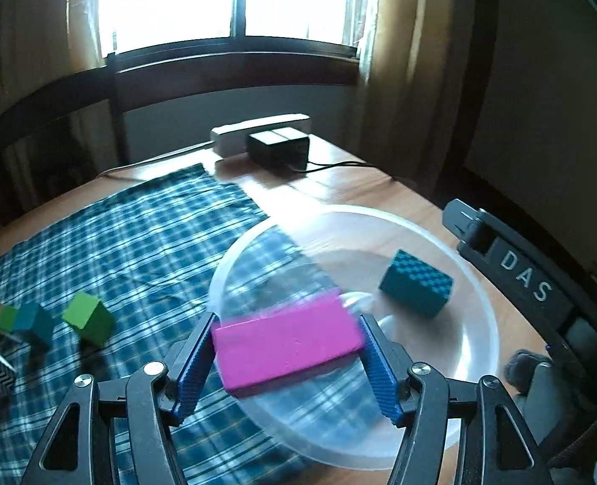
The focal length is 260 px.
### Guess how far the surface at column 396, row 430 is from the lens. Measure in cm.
12.9

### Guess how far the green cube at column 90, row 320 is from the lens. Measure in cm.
13.5

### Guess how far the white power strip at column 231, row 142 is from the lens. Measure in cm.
37.1

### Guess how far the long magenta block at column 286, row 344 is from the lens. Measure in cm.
8.9

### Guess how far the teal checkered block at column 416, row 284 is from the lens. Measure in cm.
19.4

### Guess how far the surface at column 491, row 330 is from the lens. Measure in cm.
15.6

